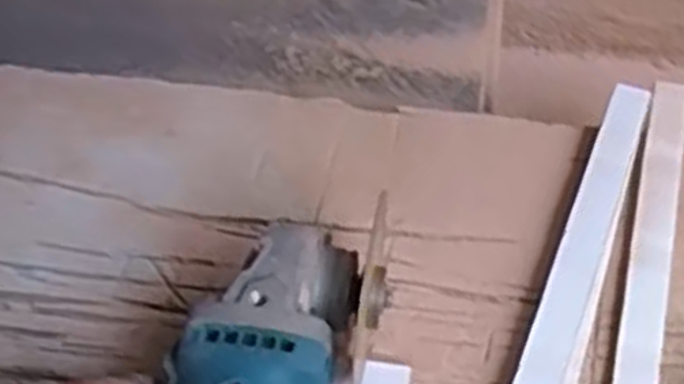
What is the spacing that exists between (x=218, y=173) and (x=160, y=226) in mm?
45

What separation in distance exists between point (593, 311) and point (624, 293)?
0.021m

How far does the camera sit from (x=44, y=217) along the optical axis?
58.2cm

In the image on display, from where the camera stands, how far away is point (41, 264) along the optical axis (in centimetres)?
56.4

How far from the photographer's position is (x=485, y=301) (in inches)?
20.92

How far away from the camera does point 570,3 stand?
0.682m

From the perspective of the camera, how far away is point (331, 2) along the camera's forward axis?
0.641 metres

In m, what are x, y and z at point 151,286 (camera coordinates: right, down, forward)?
(-0.101, 0.051, 0.552)

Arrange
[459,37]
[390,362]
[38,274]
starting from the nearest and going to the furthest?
1. [390,362]
2. [38,274]
3. [459,37]

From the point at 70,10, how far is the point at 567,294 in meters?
0.372

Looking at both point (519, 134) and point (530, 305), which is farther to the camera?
point (519, 134)

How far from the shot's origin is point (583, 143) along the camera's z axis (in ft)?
1.882

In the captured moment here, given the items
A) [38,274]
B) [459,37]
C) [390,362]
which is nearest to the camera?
[390,362]

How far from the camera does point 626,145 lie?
566mm

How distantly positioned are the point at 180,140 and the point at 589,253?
246 mm

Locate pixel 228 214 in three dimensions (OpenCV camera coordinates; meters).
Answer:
(-0.063, 0.013, 0.573)

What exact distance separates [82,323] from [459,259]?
20.2cm

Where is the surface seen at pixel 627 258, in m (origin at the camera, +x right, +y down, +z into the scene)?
(0.153, 0.036, 0.533)

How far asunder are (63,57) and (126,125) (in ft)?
0.337

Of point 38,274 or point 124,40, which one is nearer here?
point 38,274

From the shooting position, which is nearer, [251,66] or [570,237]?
[570,237]

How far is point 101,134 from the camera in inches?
23.92

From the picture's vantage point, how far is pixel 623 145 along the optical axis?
56.6cm
